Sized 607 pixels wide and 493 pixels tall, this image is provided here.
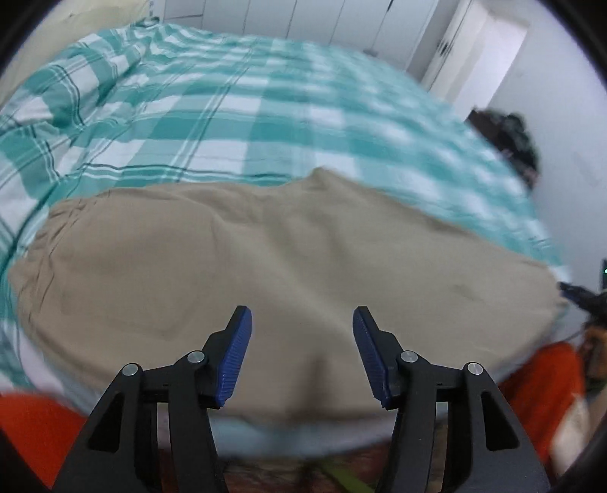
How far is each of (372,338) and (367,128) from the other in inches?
18.72

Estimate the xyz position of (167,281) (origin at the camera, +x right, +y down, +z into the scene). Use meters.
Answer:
(-0.109, 0.025, 0.170)

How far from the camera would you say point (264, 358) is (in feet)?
0.504

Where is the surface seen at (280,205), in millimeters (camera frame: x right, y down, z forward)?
(-21, -51, 258)

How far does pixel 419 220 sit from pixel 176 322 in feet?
1.052

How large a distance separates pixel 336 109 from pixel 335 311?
46.2cm

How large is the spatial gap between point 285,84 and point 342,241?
1.649 ft

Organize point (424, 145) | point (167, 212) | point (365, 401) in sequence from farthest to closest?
point (424, 145)
point (167, 212)
point (365, 401)

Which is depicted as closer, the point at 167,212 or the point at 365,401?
the point at 365,401

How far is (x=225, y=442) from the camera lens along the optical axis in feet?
0.425

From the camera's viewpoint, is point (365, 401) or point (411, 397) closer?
point (411, 397)

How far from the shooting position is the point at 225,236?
8.63 inches

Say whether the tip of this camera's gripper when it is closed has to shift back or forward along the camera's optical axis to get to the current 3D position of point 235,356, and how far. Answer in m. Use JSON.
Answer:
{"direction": "back", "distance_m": 0.044}

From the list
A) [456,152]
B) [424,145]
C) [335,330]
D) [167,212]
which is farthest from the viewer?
[456,152]

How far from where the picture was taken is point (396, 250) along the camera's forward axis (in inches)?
10.20

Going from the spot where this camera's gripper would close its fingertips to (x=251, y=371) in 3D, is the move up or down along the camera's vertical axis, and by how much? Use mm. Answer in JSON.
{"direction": "down", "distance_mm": 48}

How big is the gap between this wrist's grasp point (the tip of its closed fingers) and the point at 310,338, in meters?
0.054

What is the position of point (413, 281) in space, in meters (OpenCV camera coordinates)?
(0.126, 0.033, 0.234)

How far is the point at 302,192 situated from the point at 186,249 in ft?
0.470

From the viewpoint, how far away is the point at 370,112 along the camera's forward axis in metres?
0.497

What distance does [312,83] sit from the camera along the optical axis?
1.768 ft

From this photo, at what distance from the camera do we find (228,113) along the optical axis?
1.199 ft

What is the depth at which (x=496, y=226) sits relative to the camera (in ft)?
1.253

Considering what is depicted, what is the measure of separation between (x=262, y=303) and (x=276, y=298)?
1.3 centimetres

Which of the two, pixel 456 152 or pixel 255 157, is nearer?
pixel 255 157

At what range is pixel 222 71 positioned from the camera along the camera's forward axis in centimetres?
49.8

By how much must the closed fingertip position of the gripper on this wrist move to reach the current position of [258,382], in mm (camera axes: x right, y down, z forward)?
(-28, 55, 10)
